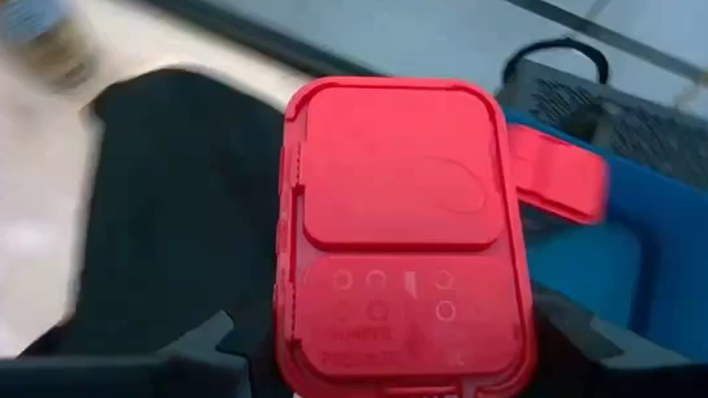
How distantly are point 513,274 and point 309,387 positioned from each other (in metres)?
0.042

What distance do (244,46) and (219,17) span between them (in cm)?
2.9

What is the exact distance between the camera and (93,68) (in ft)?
1.049

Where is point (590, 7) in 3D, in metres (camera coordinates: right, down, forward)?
(0.724, -0.588, 1.268)

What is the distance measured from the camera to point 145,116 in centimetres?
26.5

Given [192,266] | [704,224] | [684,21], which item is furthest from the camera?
[684,21]

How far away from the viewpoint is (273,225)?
0.272 metres

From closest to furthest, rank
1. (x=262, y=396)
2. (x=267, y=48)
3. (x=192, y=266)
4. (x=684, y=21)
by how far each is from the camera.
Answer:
(x=262, y=396)
(x=192, y=266)
(x=267, y=48)
(x=684, y=21)

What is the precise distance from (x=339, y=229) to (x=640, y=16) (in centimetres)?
158.8

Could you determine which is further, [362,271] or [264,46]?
[264,46]

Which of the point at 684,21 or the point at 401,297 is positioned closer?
the point at 401,297

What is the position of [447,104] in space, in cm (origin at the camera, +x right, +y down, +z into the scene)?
(2.0, -2.0, 8.8)

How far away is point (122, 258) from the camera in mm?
238

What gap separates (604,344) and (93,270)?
0.822ft

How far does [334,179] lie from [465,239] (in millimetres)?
27

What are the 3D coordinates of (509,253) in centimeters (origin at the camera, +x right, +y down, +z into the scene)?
(3.0, 1.0, 7.9)

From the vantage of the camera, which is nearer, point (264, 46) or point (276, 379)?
point (276, 379)

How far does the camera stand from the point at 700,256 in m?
0.265

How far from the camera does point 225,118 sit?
0.947 feet

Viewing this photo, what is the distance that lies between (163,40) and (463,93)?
321mm

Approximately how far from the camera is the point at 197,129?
275 millimetres

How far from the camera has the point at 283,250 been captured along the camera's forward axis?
7.8cm

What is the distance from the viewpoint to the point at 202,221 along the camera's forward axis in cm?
25.8
